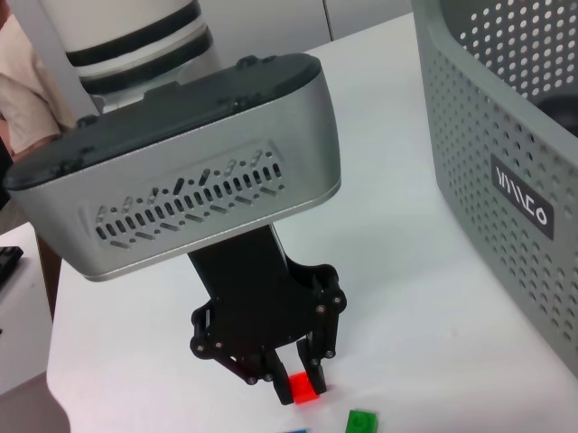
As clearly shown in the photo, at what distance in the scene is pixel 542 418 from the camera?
0.967 ft

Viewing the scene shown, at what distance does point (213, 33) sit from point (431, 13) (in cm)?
47.7

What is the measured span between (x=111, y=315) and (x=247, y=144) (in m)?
0.32

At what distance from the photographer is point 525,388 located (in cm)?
30.9

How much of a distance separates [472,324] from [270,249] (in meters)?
0.17

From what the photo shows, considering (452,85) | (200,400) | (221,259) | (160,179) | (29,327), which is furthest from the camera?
(29,327)

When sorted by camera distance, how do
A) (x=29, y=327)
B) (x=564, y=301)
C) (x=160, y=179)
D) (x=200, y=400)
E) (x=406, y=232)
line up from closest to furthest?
(x=160, y=179)
(x=564, y=301)
(x=200, y=400)
(x=406, y=232)
(x=29, y=327)

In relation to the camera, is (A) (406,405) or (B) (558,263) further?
(A) (406,405)

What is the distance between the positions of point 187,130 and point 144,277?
0.32 m

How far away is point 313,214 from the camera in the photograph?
46.4 cm

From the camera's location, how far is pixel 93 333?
432mm

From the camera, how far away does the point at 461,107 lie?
31.6cm

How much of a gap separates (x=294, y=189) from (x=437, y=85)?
0.20 metres

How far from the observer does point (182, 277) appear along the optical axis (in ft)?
1.48

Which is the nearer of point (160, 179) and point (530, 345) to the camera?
point (160, 179)

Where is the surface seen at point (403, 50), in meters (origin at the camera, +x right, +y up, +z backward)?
(0.124, 0.192, -0.627)

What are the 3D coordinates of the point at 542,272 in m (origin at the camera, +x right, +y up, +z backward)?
(0.128, -0.028, -0.284)

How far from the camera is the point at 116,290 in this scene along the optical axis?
0.46 metres

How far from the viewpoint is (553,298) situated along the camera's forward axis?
0.28m

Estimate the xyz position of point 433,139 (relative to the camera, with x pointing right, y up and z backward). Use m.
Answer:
(0.100, 0.058, -0.395)

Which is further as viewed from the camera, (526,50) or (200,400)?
(526,50)

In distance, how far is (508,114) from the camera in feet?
0.80

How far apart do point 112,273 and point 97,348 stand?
0.26 meters
